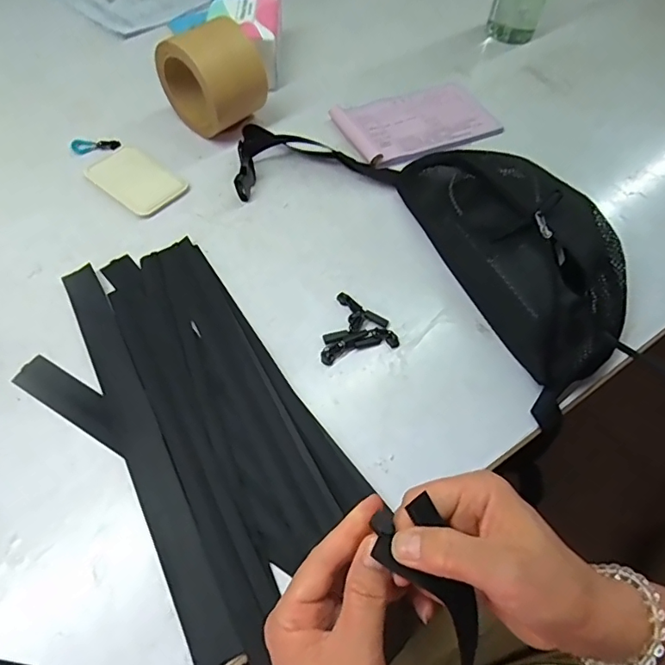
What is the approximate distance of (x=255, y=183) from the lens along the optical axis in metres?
0.555

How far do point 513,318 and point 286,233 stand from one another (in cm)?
24.0

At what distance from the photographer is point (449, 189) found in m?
0.520

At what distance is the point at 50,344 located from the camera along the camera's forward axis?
43.9 cm

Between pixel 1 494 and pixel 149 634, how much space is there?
155mm

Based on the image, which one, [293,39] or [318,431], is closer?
[318,431]

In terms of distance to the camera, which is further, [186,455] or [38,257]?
[38,257]

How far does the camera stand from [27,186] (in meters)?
0.537

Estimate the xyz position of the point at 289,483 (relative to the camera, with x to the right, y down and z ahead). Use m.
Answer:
(-0.033, 0.116, 0.383)

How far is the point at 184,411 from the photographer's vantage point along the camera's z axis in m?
0.410

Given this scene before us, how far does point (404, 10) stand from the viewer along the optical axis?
786mm

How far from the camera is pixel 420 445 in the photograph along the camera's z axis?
1.334 feet

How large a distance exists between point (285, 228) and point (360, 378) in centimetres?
18.5

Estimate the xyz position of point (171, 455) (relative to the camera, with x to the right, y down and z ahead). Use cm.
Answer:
(-12.5, 9.6, 38.9)

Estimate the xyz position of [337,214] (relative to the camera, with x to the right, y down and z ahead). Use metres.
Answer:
(0.005, -0.126, 0.534)

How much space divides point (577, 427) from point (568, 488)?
0.172m

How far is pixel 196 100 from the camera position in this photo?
0.553 m

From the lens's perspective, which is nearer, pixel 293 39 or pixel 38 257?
pixel 38 257

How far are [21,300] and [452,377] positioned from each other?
1.316 ft

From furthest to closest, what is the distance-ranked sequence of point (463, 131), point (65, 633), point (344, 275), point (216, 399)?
point (463, 131) → point (344, 275) → point (216, 399) → point (65, 633)

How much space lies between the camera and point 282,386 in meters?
0.425

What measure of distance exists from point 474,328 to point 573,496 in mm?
1051

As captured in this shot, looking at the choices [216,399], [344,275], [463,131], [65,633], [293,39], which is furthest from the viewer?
[293,39]
